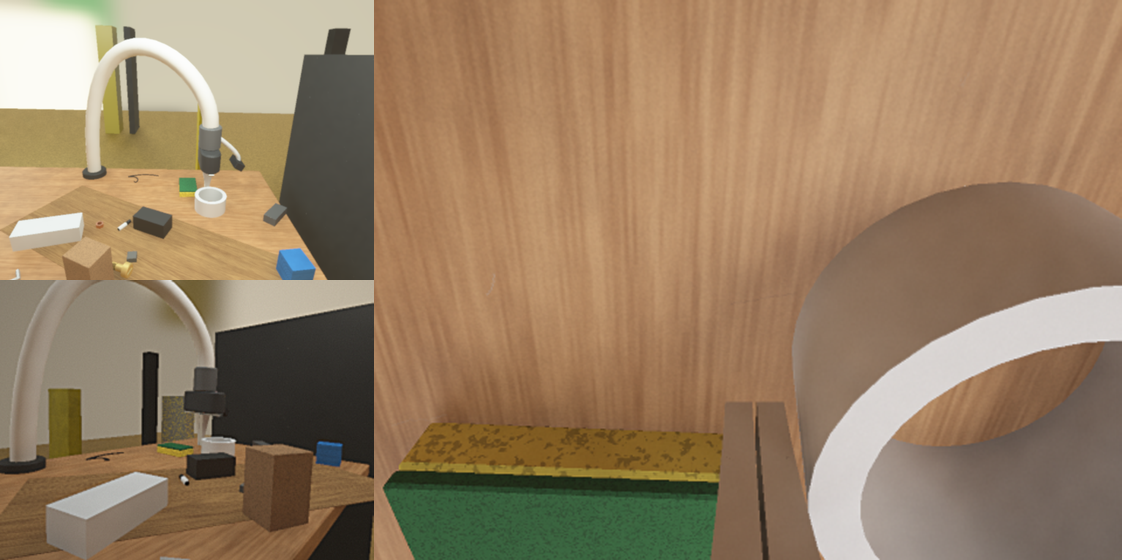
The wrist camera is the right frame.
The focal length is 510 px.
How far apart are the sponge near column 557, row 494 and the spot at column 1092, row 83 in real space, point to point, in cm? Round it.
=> Around 16 centimeters.
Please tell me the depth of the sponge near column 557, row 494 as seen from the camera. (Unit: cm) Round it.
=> Around 14 centimeters.
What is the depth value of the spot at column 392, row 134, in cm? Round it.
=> Around 11 centimeters.
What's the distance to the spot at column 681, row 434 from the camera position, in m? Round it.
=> Around 0.15 meters.
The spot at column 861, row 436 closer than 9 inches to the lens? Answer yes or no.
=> Yes.
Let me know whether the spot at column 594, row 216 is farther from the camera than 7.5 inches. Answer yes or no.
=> No.
